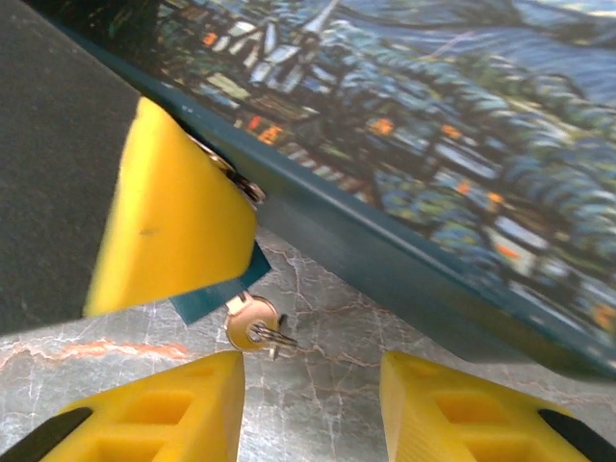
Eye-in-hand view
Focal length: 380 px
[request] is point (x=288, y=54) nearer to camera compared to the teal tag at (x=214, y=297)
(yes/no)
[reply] yes
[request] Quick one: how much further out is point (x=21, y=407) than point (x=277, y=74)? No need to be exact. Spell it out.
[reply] eighty-three millimetres
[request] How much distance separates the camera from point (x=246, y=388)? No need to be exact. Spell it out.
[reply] one hundred thirty-seven millimetres
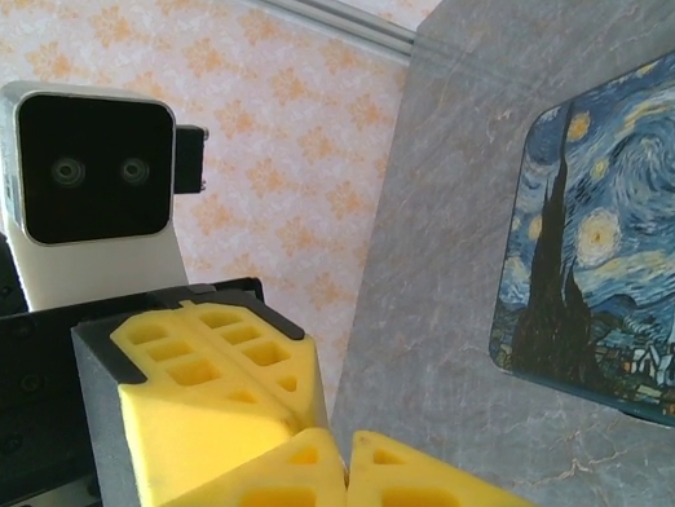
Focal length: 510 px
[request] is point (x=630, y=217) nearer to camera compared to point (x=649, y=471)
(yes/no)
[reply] yes
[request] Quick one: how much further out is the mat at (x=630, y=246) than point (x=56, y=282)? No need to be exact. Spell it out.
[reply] twenty-five millimetres
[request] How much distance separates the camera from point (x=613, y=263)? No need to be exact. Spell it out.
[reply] one hundred eighty-one millimetres
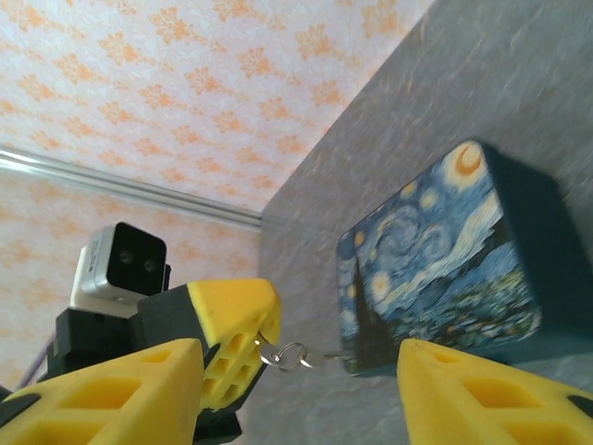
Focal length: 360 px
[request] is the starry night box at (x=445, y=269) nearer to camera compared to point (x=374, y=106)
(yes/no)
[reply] yes
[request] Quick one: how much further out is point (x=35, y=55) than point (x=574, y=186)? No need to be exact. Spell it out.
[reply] three hundred one millimetres
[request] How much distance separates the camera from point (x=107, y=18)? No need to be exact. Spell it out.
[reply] four hundred eighty-seven millimetres
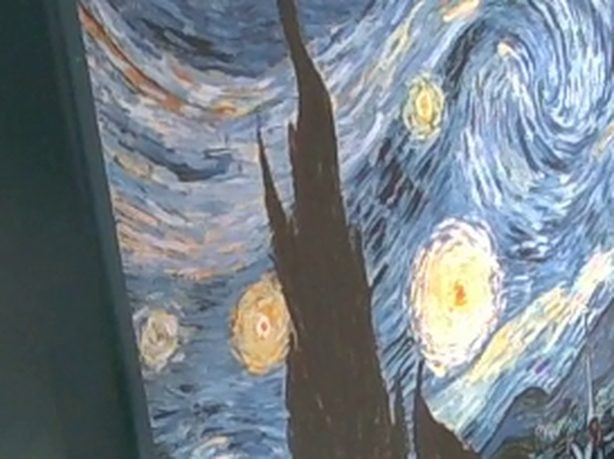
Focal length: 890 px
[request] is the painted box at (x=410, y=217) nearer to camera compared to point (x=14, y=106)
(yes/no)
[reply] no
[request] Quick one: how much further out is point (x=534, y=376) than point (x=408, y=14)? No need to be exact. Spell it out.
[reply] thirty-one millimetres
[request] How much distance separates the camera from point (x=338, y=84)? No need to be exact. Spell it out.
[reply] one hundred fifteen millimetres
